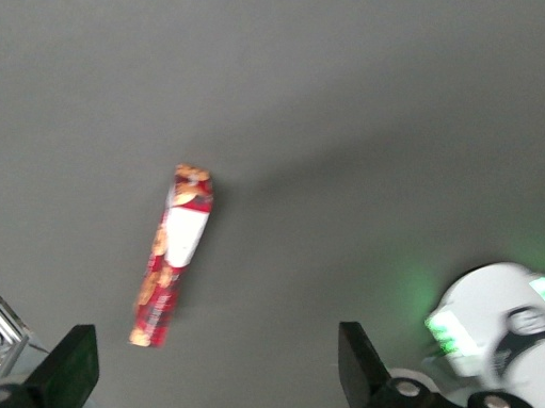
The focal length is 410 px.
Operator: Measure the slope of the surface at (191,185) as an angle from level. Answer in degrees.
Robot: 88°
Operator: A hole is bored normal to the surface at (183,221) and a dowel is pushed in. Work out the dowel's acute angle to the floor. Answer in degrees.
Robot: 83°
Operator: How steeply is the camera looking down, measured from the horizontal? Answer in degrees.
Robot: 63°
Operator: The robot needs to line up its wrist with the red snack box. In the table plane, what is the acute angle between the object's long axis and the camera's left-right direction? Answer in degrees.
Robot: 68°
